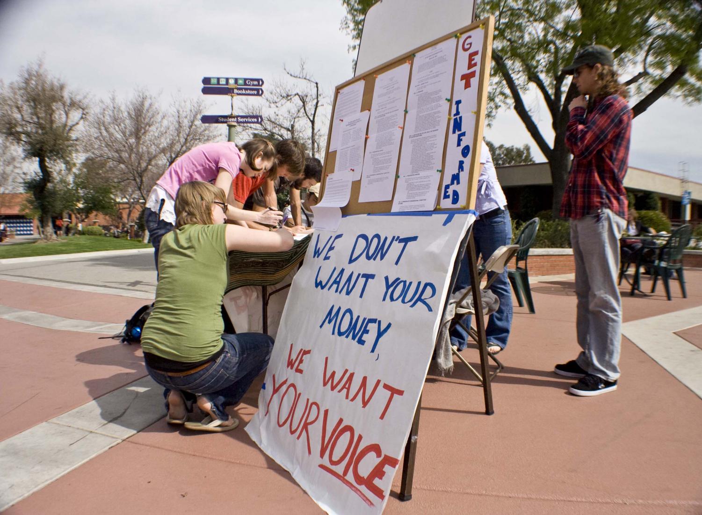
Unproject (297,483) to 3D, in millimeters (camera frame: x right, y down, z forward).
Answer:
(-246, 1034, 2295)

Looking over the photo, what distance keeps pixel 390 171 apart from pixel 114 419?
221 cm

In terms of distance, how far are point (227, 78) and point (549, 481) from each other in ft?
22.7

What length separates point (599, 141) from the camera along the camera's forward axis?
3162 millimetres

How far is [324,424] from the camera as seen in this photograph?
234 cm

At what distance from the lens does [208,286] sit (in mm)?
2693

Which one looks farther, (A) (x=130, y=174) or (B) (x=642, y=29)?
(A) (x=130, y=174)

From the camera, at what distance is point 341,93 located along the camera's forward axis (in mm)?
3344

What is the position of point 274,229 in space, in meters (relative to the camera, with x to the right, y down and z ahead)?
(-0.49, -0.18, 3.26)

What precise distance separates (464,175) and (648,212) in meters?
19.7

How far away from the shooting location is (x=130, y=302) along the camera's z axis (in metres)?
6.99

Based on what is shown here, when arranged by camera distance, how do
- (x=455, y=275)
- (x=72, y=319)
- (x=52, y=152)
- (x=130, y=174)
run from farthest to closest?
(x=130, y=174)
(x=52, y=152)
(x=72, y=319)
(x=455, y=275)

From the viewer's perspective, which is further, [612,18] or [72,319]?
[612,18]

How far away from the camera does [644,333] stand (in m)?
4.93

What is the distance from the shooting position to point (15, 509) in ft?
6.88

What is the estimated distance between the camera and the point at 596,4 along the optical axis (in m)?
12.9

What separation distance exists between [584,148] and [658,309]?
13.9ft

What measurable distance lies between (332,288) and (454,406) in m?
1.15

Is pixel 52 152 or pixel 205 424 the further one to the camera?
pixel 52 152

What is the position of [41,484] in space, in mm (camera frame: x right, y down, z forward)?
(-1410, 1033, 2287)

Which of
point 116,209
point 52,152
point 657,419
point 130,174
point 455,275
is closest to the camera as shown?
point 455,275

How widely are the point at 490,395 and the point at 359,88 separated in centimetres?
205

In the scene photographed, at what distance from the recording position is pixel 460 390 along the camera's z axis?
3436 mm
